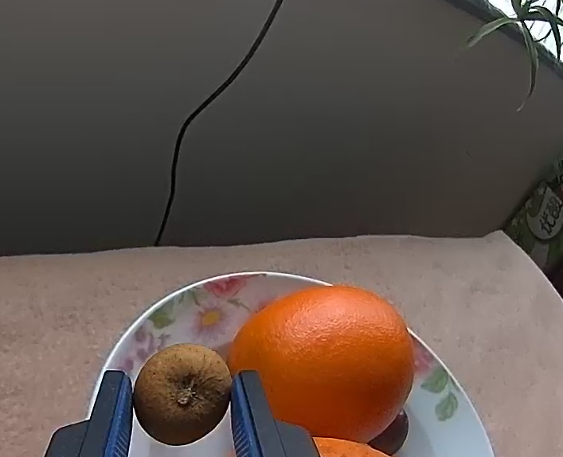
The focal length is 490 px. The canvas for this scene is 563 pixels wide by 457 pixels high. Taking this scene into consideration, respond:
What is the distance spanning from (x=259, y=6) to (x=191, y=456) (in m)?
0.292

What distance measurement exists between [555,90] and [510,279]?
0.373m

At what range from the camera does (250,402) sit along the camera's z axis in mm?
103

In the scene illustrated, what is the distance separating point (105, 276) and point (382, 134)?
354mm

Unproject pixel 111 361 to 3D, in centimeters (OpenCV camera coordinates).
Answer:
(-5.5, 4.4, 15.0)

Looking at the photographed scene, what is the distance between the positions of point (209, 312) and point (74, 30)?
0.201 m

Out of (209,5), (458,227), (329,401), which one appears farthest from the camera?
(458,227)

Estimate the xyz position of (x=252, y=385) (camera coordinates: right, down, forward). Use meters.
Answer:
(-0.006, 0.037, 0.111)

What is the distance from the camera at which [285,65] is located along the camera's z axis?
0.373 metres

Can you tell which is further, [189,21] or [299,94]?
[299,94]

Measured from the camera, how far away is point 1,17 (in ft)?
0.777

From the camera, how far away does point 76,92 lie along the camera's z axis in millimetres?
297

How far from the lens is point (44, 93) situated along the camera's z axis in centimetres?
28.5

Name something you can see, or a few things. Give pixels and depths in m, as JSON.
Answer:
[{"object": "brown fruit", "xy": [182, 395], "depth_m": 0.111}]

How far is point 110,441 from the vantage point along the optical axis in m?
0.084

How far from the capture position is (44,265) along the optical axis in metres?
0.206

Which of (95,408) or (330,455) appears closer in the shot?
(95,408)

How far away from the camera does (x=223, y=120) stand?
378mm
